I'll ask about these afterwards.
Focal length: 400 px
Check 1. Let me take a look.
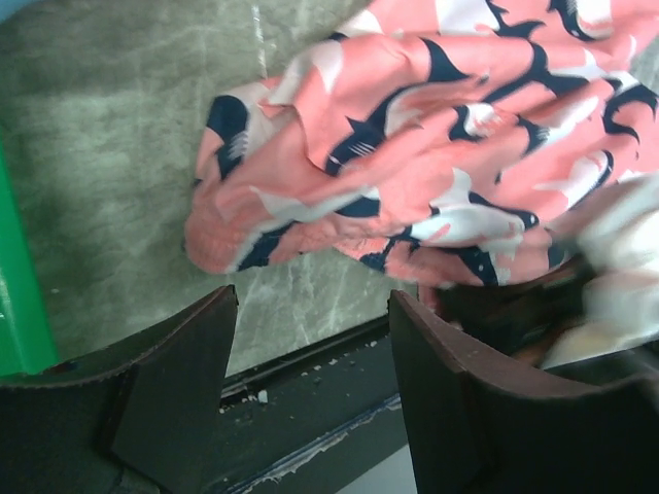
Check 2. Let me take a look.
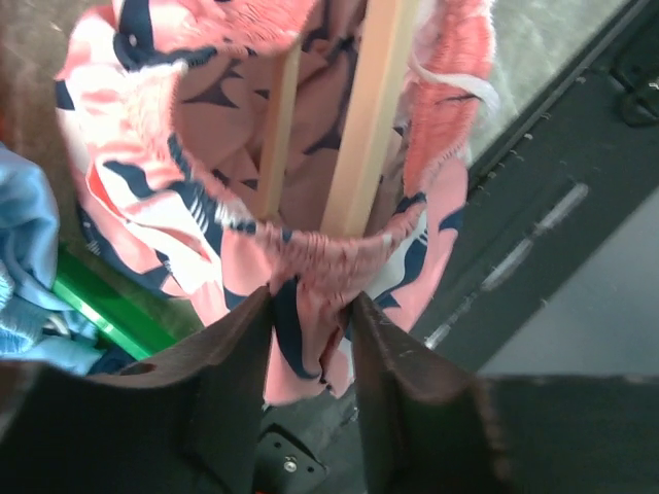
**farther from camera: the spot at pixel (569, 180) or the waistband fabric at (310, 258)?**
spot at pixel (569, 180)

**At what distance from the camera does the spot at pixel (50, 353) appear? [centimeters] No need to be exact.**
31

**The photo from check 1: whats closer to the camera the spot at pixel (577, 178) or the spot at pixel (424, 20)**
spot at pixel (424, 20)

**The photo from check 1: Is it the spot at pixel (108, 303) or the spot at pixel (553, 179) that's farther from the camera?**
spot at pixel (553, 179)

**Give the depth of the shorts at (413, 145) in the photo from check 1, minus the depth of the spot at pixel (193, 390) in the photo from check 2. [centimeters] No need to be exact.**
14

